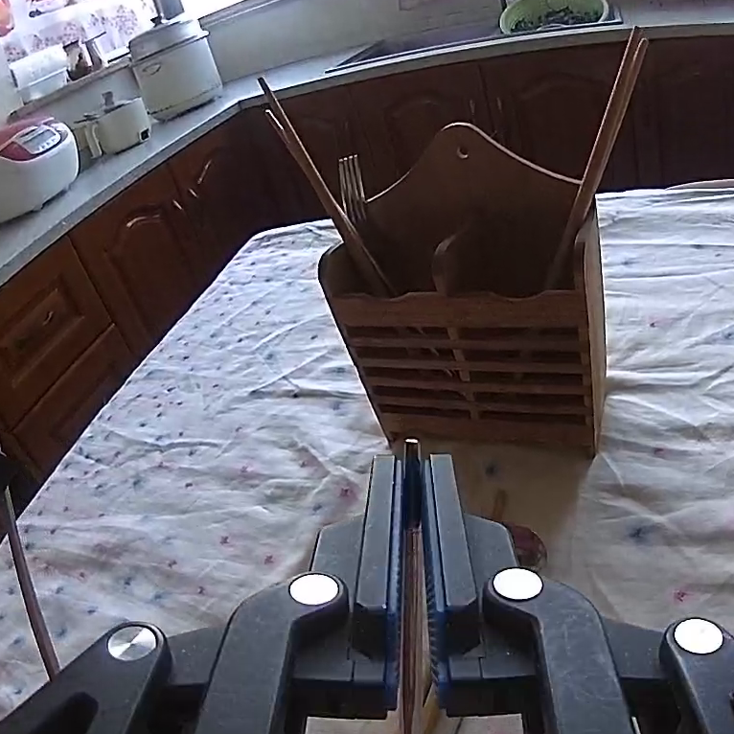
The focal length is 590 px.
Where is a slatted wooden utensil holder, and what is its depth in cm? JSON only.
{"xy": [485, 355], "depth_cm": 32.3}
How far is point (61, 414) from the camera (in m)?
1.067
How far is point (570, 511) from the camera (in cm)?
31.0
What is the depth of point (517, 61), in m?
1.314
